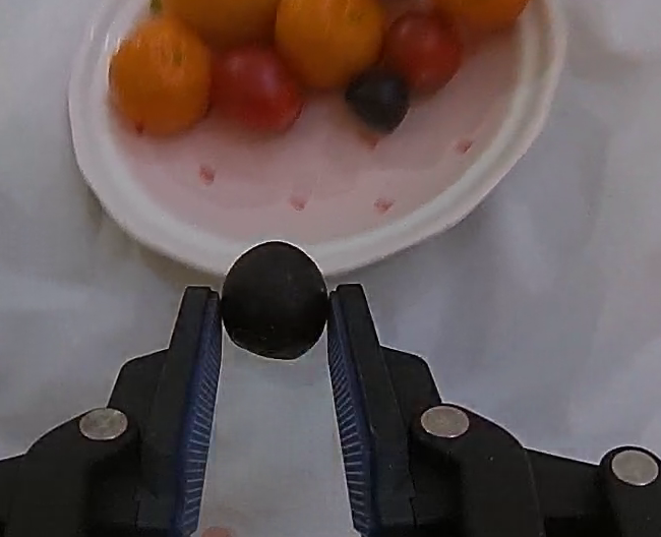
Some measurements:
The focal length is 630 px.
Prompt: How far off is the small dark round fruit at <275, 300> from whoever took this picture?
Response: Around 12.7 cm.

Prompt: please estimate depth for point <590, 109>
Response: Around 21.1 cm.

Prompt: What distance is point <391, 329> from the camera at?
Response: Around 21.3 cm.

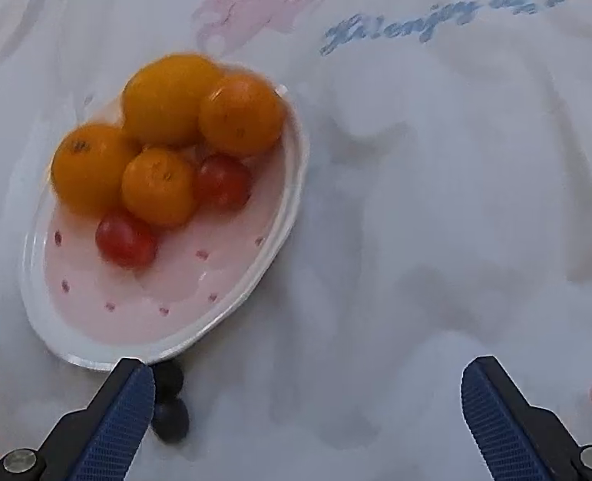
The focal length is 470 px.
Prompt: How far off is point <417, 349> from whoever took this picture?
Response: Around 18.8 cm.

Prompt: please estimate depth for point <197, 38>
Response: Around 32.2 cm.

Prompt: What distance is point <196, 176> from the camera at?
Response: Around 24.9 cm.

